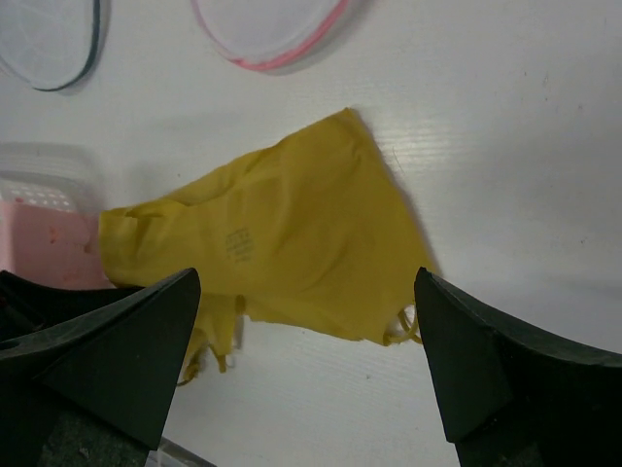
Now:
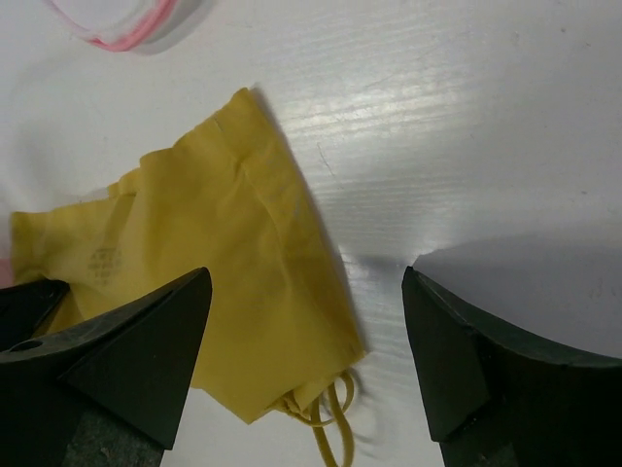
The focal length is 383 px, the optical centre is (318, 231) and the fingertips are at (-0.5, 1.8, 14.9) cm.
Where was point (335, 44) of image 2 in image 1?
[414, 88]
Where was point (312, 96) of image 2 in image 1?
[393, 117]
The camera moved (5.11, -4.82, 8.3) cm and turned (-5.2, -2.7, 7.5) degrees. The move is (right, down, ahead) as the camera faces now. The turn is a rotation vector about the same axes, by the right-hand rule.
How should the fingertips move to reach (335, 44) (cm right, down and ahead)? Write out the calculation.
Match in image 1: (414, 88)
Lens distortion: small
Corrected for the turn = (414, 88) rotated by (5.2, 2.7, -7.5) degrees = (415, 32)
Parallax in x = 415 - 335 = 80 px
Pixels from centre = 415 - 318 = 97 px
Depth = (focal length × move right - pixels from centre × move ahead) / parallax = (383 × 5.11 - 97 × 8.3) / 80 = (1957.13 - 805.1) / 80 = 1152.03 / 80 = 14.4 cm
Right of the camera = (x - centre x) × depth / focal length = (335 - 318) × 14.4 / 383 = 0.6 cm
Down from the camera = (y - centre y) × depth / focal length = (44 - 231) × 14.4 / 383 = -7.0 cm
Offset = (right, down, depth) - fingertips = (0.6, -7.0, 14.4) - (-0.5, 1.8, 14.9) = (1.1, -8.8, -0.5) cm
Between the fingers? no
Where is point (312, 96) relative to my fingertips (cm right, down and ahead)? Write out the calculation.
Match in image 1: (393, 117)
Lens distortion: small
Corrected for the turn = (393, 117) rotated by (5.2, 2.7, -7.5) degrees = (396, 66)
Parallax in x = 396 - 312 = 84 px
Pixels from centre = 396 - 318 = 78 px
Depth = (focal length × move right - pixels from centre × move ahead) / parallax = (383 × 5.11 - 78 × 8.3) / 84 = (1957.13 - 647.4) / 84 = 1309.73 / 84 = 15.6 cm
Right of the camera = (x - centre x) × depth / focal length = (312 - 318) × 15.6 / 383 = -0.2 cm
Down from the camera = (y - centre y) × depth / focal length = (96 - 231) × 15.6 / 383 = -5.5 cm
Offset = (right, down, depth) - fingertips = (-0.2, -5.5, 15.6) - (-0.5, 1.8, 14.9) = (0.3, -7.3, 0.7) cm
Between the fingers? no
